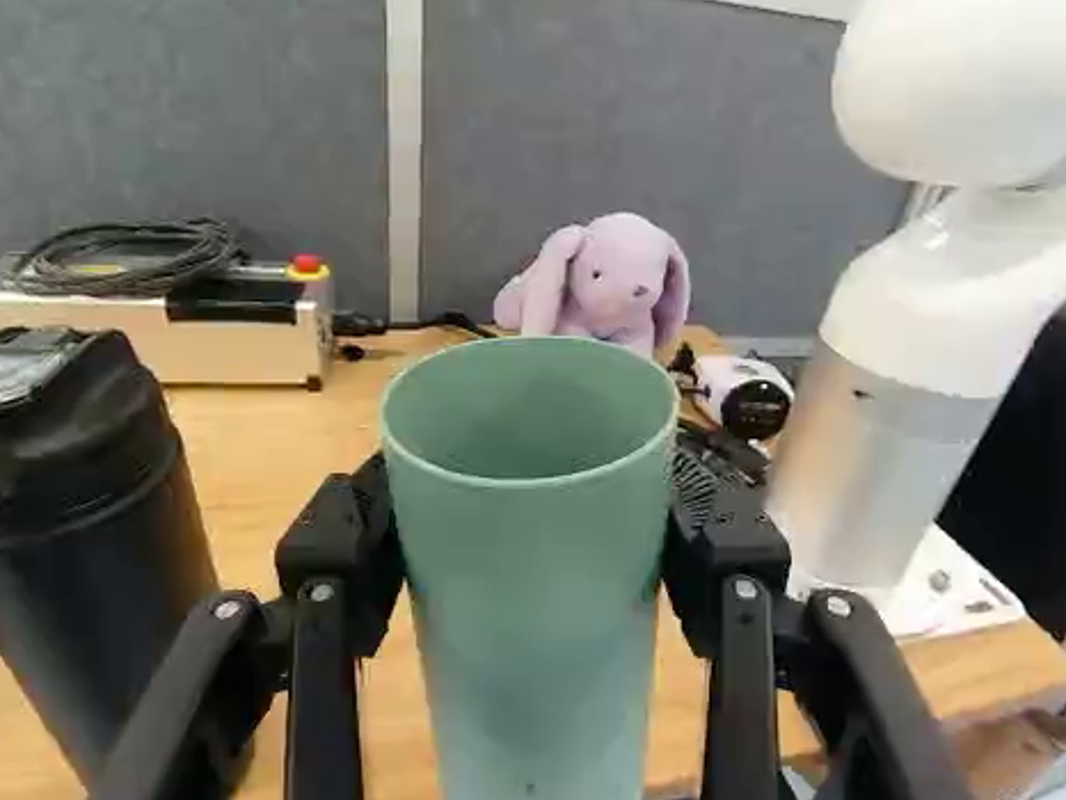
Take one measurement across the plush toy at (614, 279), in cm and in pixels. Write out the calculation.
Actual size ≈ 19.8 cm
Endpoints: (529, 265), (689, 293)
Apparent size = √((689 − 529)² + (293 − 265)²) = 162 px
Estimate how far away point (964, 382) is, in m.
0.33
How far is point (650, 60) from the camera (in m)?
0.73
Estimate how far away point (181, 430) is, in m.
0.53
